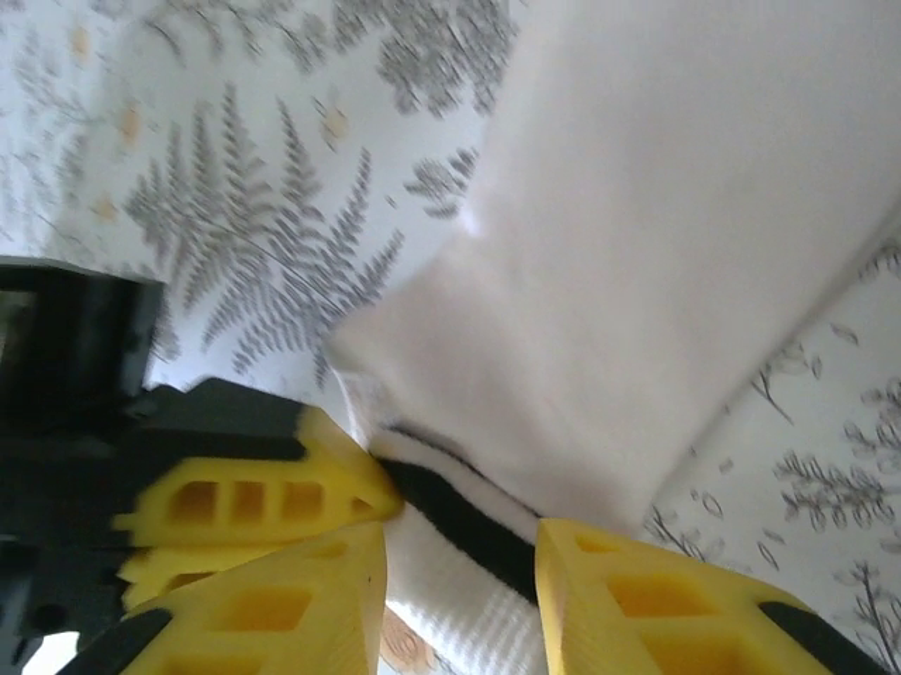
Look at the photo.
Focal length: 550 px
Where along the depth axis is the cream-white fabric sock @ (690, 168), counting from the camera? I need it in cm.
Answer: 11.7 cm.
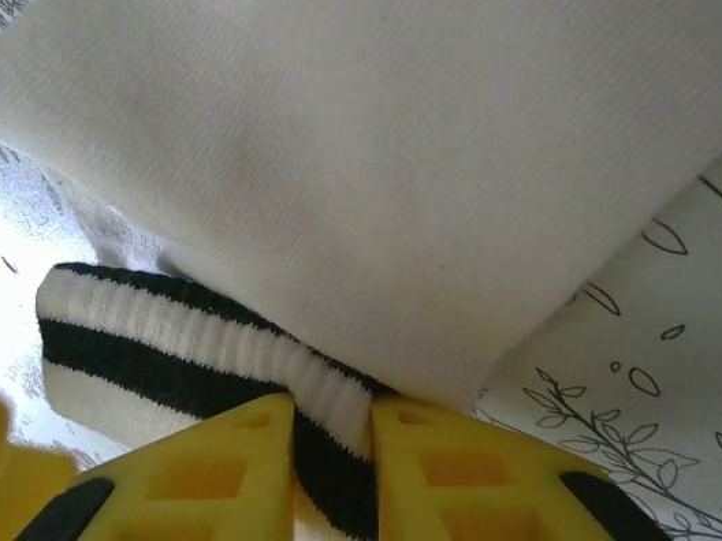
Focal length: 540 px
Where along the depth axis is the cream-white fabric sock @ (401, 107), counting from the camera? I need it in cm.
Answer: 7.2 cm.
